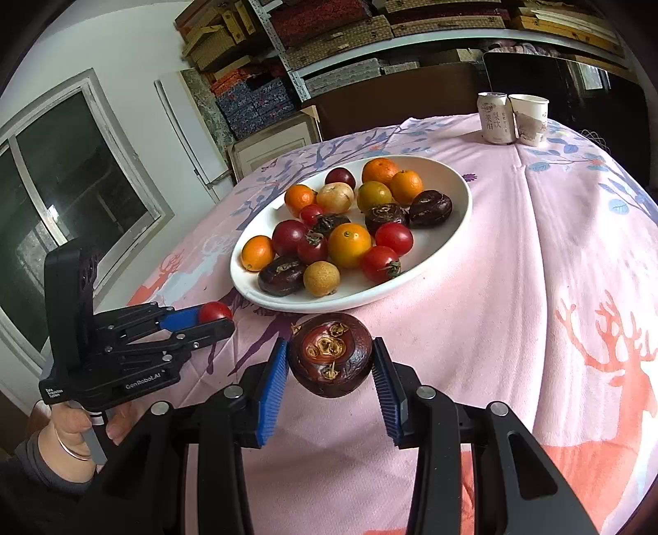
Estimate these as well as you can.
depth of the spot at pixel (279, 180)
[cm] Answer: 54.3 centimeters
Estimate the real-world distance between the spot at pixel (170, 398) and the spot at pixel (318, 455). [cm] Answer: 17.1 centimeters
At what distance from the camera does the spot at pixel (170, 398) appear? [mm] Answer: 196 millimeters
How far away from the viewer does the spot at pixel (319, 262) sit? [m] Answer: 0.201 meters
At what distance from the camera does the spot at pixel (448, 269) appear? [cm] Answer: 18.8 centimeters
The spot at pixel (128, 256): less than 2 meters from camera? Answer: Yes
